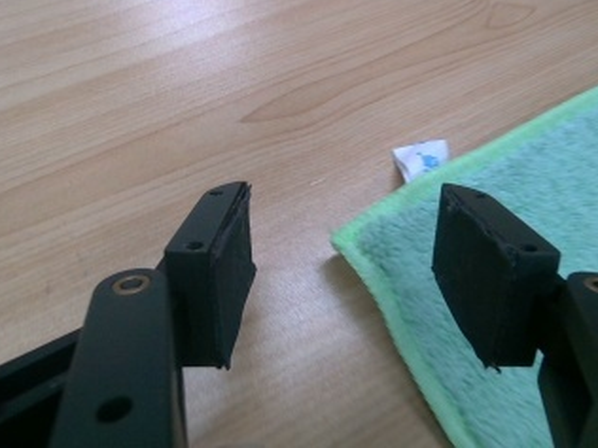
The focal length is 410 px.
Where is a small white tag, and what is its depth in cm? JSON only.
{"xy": [419, 157], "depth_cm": 15.2}
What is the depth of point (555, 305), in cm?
7.3
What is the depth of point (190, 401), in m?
0.112
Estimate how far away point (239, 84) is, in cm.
16.3
